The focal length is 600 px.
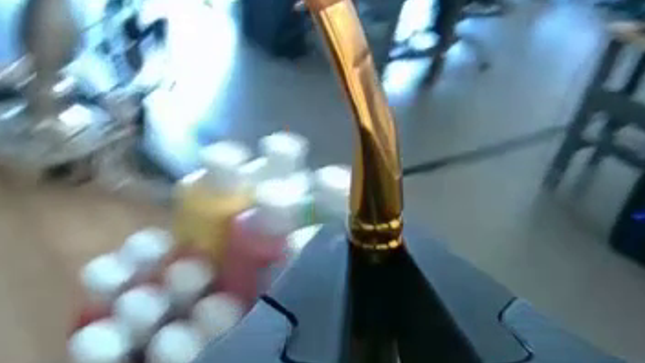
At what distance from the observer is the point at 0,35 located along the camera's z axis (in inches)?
110.68

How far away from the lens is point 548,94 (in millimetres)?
4272

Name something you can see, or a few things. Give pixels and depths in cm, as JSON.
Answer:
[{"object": "dark-handled paintbrush", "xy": [358, 195], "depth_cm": 9.0}]

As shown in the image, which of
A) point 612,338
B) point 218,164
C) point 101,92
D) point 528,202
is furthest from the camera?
point 528,202

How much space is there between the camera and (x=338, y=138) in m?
2.88

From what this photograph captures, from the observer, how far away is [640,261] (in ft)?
8.17

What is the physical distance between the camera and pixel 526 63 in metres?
4.77

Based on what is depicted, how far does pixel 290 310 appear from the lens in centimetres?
7.3

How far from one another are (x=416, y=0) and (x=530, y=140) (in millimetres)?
1082

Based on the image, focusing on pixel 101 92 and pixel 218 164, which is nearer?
pixel 218 164

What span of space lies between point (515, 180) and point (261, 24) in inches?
69.53

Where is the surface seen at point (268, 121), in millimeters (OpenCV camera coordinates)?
(-258, -290, 2867)

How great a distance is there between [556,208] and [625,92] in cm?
60.9

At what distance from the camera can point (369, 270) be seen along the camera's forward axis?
91mm

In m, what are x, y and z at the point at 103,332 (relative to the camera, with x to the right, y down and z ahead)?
(-0.115, 0.079, 0.317)

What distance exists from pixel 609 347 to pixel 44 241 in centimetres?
196.3

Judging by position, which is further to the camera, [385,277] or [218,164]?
[218,164]

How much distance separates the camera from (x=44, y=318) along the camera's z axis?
44.9 cm
